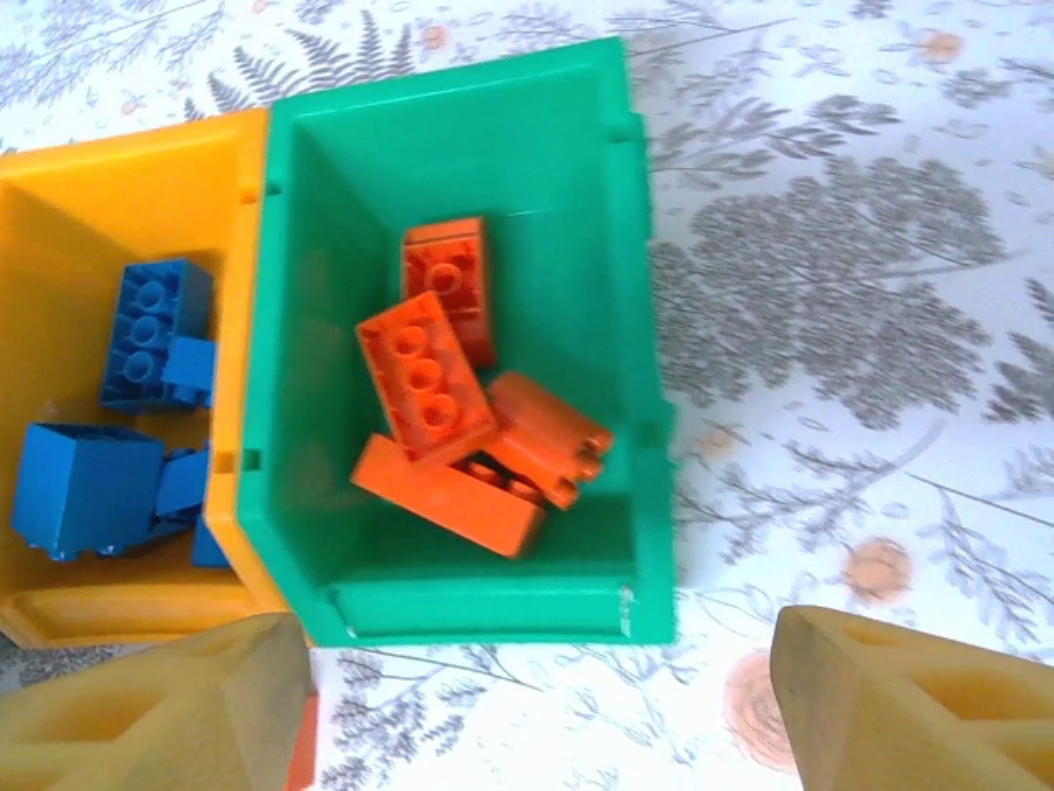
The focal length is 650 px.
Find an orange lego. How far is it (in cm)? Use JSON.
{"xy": [437, 411], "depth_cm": 21.6}
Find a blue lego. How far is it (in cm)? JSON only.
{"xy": [167, 295], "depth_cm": 27.6}
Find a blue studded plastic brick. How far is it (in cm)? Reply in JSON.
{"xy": [86, 490], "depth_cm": 21.7}
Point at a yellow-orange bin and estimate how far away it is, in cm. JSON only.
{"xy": [89, 210], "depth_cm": 25.5}
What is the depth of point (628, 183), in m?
0.182
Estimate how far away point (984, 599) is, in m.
0.205
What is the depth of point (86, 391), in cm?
26.1
